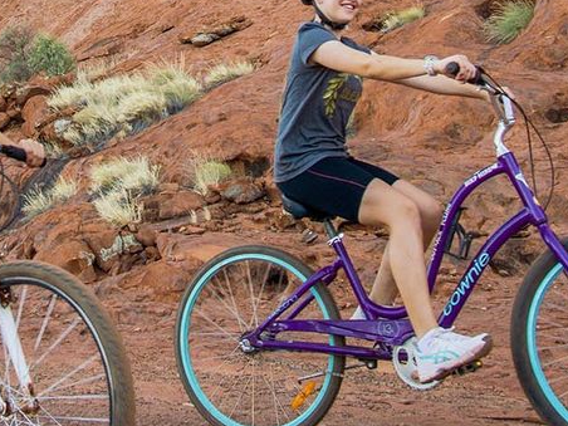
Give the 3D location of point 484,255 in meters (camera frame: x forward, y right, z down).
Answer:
(4.43, 0.71, 0.15)

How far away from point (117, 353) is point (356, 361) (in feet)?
7.41

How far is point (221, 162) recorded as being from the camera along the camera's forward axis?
1037 cm

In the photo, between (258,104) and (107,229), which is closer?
(107,229)

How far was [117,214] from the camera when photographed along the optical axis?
31.8 feet

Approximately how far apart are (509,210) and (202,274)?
4.37 metres

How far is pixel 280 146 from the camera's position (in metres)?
4.98

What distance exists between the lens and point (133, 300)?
8437 millimetres

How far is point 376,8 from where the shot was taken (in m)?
14.4

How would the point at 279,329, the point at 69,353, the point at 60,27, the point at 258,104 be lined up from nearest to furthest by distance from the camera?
the point at 279,329
the point at 69,353
the point at 258,104
the point at 60,27

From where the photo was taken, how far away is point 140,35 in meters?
19.4

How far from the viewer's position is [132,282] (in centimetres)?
877

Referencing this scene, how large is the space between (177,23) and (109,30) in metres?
2.62

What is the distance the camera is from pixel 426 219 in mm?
4659

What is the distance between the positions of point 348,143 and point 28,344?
20.2ft

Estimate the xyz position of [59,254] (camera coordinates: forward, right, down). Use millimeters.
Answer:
(9200, -1750, 324)

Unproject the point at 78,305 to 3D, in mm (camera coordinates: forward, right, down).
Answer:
(3142, -546, 247)

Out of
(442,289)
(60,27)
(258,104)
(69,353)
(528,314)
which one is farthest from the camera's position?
(60,27)

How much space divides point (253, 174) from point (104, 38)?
431 inches

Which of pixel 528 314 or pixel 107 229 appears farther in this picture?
pixel 107 229

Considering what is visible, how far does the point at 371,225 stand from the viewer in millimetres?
4796

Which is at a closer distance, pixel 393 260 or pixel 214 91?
pixel 393 260

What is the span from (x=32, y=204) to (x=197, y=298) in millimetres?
7051
